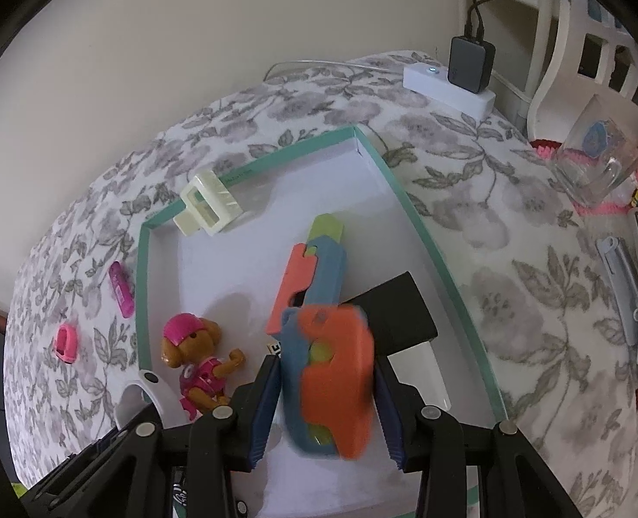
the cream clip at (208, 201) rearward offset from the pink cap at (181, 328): 1.8 in
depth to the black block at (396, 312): 5.6 in
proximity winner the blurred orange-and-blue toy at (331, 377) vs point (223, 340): the blurred orange-and-blue toy at (331, 377)
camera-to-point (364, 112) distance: 10.8 in
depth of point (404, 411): 2.9 in
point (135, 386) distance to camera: 4.8 in
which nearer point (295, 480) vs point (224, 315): point (295, 480)
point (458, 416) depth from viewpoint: 5.1 in
